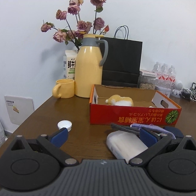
Q1. Taking the red cardboard box seen at (x=135, y=116) as the reference, how far behind it is the yellow-and-white plush toy seen at (x=120, y=100) in depth, in mm?
A1. 74

Q2. I need to know: is the yellow thermos seen at (x=89, y=68) nearer the camera than the white roll seen at (x=126, y=145) is? True or false?
A2. False.

Q3. How far from the camera would you say the purple knitted pouch seen at (x=154, y=127) is, in mm?
A3. 231

Q4. the white bottle cap seen at (x=65, y=124) vs pixel (x=59, y=81), which is further away
A4. pixel (x=59, y=81)

Q5. How far do you reckon the yellow-and-white plush toy seen at (x=120, y=100) is from pixel (x=188, y=127), in mm?
A5. 309

Q6. closer to camera: pixel (x=172, y=93) or pixel (x=75, y=144)?
A6. pixel (x=75, y=144)

